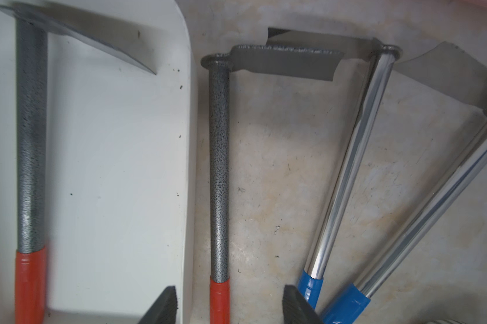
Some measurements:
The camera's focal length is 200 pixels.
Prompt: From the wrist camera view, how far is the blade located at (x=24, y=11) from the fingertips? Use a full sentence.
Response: The blade located at (x=24, y=11) lies roughly 10.7 inches from the fingertips.

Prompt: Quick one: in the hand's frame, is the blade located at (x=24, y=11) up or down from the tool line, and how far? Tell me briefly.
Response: It's 5.2 inches up in the gripper's frame.

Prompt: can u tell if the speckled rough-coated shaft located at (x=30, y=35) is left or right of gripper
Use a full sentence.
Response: From the hand's current position, the speckled rough-coated shaft located at (x=30, y=35) is to the left.

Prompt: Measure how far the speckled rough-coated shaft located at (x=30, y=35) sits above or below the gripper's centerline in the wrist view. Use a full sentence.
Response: From the hand camera's perspective, the speckled rough-coated shaft located at (x=30, y=35) is offset from the gripper centerline by 4.5 inches up.

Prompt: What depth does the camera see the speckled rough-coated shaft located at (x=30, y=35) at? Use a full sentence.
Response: The speckled rough-coated shaft located at (x=30, y=35) appears at a camera distance of 7.2 inches.

